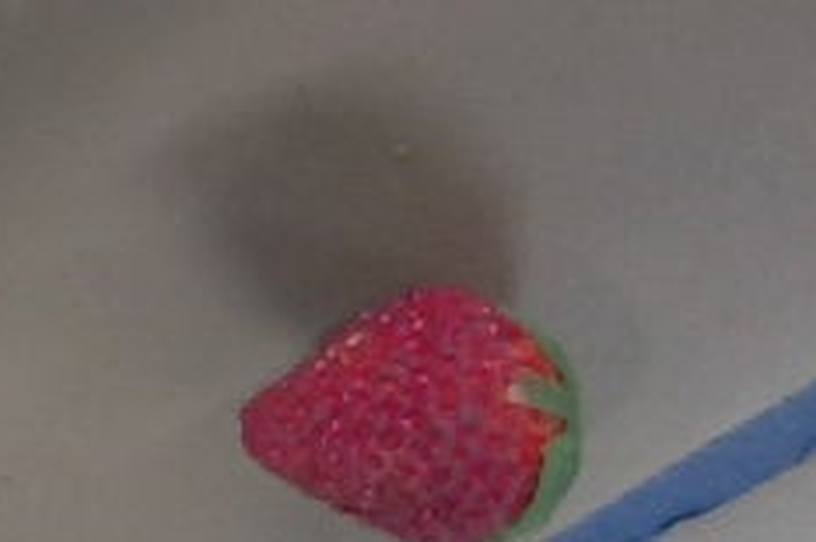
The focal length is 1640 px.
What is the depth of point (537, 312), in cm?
20.2
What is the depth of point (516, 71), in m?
0.185
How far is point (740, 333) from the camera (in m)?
0.201
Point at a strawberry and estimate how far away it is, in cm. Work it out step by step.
Position in the image: (429, 424)
Opposite edges: (322, 349), (552, 502)
Size in pixels = √((552 - 322)² + (502 - 349)²) = 276 px
Actual size ≈ 3.1 cm
Distance from the camera = focal length × actual size / size in pixels = 1640 × 3.1 / 276 = 18.4 cm
